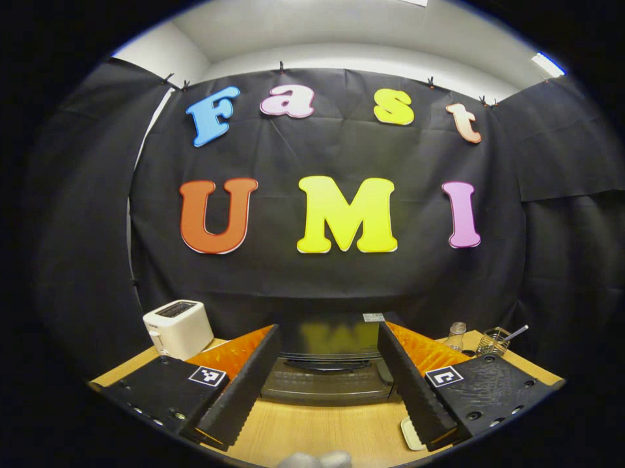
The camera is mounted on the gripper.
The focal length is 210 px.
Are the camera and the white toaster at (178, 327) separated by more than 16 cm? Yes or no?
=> Yes
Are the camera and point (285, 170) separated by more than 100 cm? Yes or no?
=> No
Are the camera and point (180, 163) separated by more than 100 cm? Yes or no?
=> No
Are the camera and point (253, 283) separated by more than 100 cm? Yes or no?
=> No
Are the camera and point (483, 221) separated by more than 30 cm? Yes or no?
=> Yes
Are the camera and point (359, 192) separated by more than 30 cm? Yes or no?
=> Yes
